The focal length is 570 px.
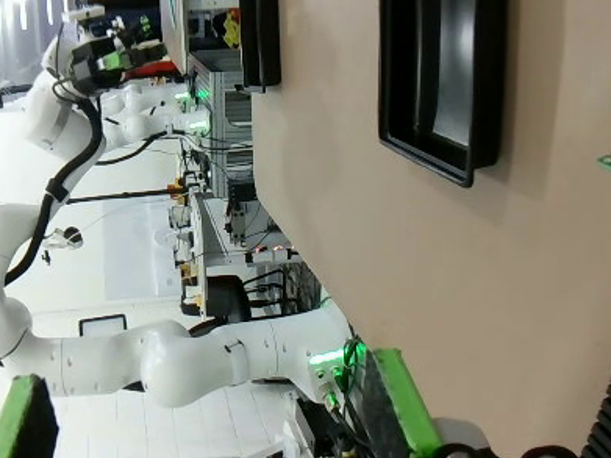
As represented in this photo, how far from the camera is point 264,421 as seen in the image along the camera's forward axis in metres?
3.70

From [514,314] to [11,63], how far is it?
263.36 inches

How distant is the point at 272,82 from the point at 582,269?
62.8cm

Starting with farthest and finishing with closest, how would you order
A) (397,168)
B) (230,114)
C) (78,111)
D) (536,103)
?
(230,114) → (78,111) → (397,168) → (536,103)

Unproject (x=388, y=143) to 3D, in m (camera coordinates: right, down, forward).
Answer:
(0.068, -0.070, 0.454)

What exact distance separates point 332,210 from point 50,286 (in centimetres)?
381.0

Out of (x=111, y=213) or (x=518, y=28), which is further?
(x=111, y=213)

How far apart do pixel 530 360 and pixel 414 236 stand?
17.3 centimetres

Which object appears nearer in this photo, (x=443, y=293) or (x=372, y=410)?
(x=372, y=410)

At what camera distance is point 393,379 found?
0.12m

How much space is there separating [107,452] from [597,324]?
141.22 inches

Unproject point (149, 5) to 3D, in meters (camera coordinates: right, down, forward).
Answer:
(-1.083, -1.600, 3.689)

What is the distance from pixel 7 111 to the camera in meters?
4.01

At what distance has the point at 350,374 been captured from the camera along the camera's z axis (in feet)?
3.29

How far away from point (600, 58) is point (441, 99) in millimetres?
167

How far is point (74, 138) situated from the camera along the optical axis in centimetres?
96.2

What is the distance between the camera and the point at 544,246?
32.1cm

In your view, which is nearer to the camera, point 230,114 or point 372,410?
point 372,410

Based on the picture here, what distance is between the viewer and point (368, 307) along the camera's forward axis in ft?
1.98

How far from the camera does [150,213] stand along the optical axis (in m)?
2.81

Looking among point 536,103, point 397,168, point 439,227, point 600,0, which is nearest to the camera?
point 600,0

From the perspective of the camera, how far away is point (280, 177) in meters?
0.91

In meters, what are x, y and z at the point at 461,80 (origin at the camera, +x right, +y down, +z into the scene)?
(0.113, -0.104, 0.383)
